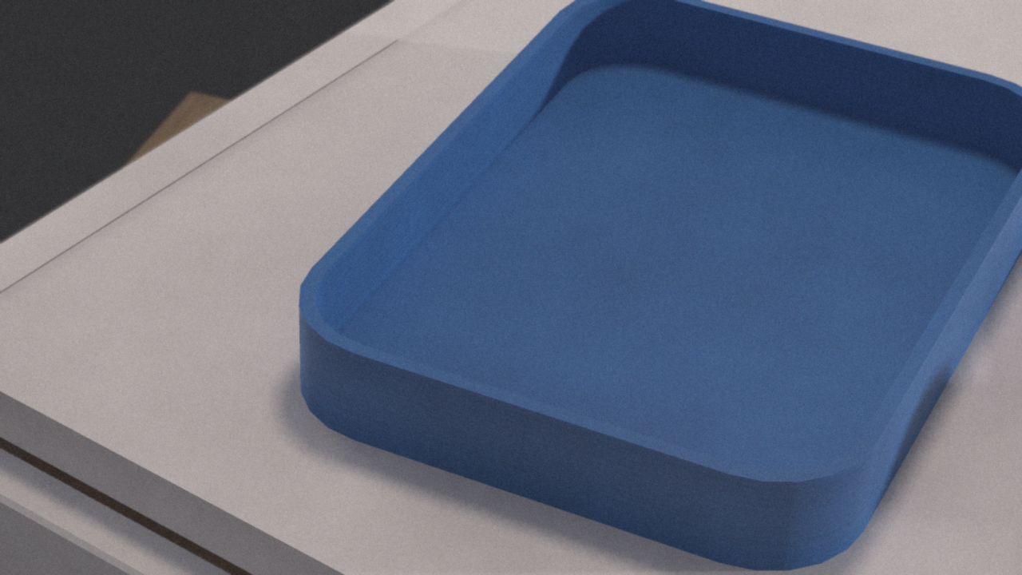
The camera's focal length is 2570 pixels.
The camera sees the tray at 679,277 at a depth of 54 centimetres.
From the lens, point 459,484 is about 49 centimetres away.
In this image, the depth of point 990,62 is roughly 63 centimetres.
The real-world distance between point 445,525 and the tray at 679,277 is approximately 9 centimetres.
Judging by eye, point 152,522 is 59 centimetres from the camera.
